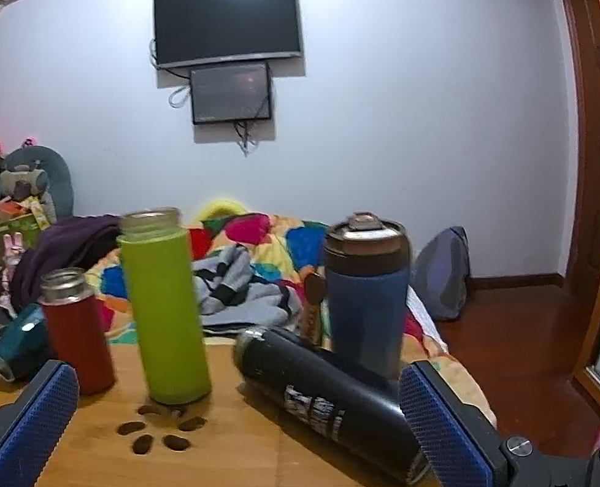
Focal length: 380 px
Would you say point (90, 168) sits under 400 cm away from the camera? yes
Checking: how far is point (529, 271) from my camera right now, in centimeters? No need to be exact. 214
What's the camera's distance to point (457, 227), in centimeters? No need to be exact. 195
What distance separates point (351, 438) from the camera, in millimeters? 239
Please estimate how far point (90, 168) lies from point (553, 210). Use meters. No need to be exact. 2.83
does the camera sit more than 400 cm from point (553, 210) no
